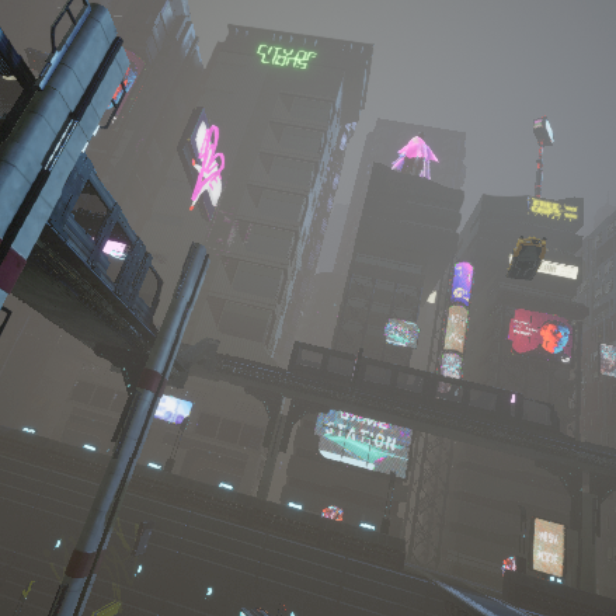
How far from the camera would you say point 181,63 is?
3041 inches

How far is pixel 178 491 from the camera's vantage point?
34571 mm

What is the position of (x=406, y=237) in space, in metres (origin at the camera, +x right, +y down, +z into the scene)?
(11.78, -8.50, 55.52)

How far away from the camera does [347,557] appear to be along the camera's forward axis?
32655mm

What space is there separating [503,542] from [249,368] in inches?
1180

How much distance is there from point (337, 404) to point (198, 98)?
59594 mm

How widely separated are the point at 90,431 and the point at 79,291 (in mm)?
39134

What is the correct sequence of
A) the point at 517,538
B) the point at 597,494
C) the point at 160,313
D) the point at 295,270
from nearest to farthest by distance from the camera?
the point at 597,494
the point at 517,538
the point at 160,313
the point at 295,270

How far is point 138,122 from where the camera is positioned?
6891 cm

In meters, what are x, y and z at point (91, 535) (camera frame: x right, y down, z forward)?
(-10.26, 10.75, 20.52)

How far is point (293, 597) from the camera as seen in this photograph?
31455mm

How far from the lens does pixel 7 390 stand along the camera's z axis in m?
52.1

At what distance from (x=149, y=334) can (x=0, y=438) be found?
75.8 ft

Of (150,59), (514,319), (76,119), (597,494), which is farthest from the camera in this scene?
(150,59)

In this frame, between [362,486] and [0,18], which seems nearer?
[362,486]

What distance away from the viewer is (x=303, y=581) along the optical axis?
31.8m

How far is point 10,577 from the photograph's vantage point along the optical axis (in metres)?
31.6

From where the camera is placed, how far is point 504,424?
1453 inches

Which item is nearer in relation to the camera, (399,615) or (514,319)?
(399,615)

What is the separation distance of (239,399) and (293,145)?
126 ft

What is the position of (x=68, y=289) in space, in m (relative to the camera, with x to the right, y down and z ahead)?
(-9.56, -0.72, 17.37)

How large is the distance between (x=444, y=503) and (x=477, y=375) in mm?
15538

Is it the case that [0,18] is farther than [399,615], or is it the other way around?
[0,18]
